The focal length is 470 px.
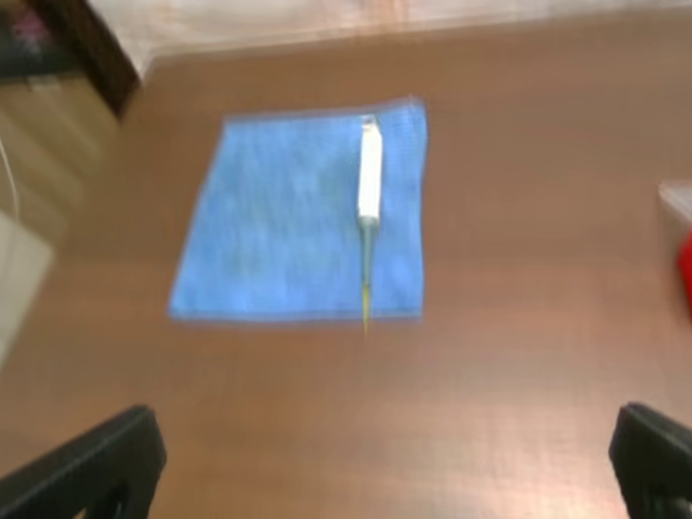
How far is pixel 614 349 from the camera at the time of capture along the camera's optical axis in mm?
420

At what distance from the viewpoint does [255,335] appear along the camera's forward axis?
1.675 feet

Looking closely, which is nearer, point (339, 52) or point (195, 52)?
point (339, 52)

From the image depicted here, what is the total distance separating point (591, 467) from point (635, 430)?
0.364 meters

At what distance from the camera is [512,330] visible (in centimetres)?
45.1

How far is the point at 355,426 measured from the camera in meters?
0.440

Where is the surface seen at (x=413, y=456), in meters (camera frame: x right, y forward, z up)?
(0.061, 0.414, -0.176)

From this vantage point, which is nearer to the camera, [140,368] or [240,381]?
[240,381]

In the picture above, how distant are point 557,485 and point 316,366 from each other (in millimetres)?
243

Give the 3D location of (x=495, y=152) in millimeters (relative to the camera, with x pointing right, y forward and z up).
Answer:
(185, 567, 133)

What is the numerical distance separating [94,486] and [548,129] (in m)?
0.604

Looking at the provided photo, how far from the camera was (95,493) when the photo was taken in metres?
0.083

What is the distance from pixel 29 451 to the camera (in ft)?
1.642

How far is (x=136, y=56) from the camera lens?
856 millimetres

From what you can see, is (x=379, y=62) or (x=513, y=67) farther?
(x=379, y=62)

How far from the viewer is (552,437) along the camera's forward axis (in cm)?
39.5

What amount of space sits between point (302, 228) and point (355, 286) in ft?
0.349

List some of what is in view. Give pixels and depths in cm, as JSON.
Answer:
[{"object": "cloth", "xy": [270, 216], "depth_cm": 58.5}, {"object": "pipette", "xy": [369, 182], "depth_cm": 53.3}]
